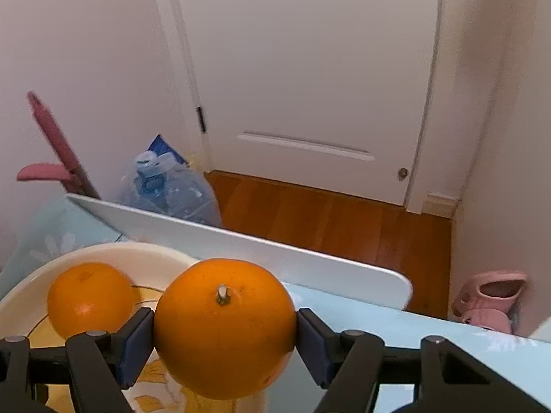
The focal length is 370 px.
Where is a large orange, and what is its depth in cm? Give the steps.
Location: (223, 321)
Edge pixels: (154, 323), (294, 335)
Apparent span = √((294 − 154)² + (335 − 323)²) = 141 px
True span ≈ 4.9 cm
Distance = focal length × true span ÷ apparent span = 370 × 4.9 ÷ 141 = 12.9 cm
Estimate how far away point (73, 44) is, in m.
0.770
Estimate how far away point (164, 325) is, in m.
0.125
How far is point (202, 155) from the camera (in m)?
1.438
